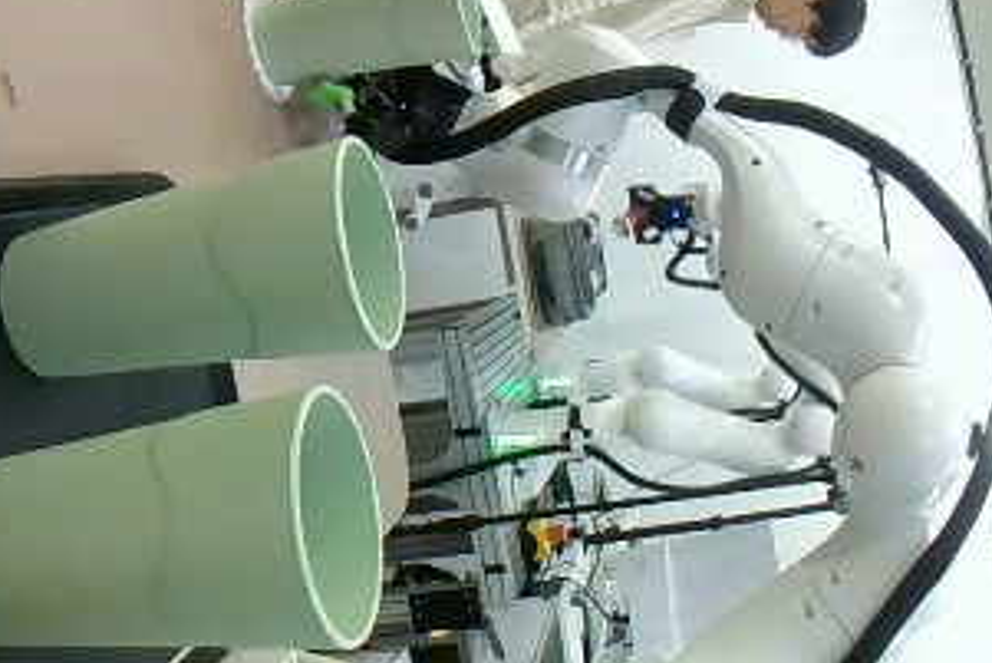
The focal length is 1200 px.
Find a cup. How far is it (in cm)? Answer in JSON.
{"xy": [271, 262], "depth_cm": 42.3}
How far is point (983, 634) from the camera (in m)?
3.55
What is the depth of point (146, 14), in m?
0.67
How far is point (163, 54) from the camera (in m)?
0.68
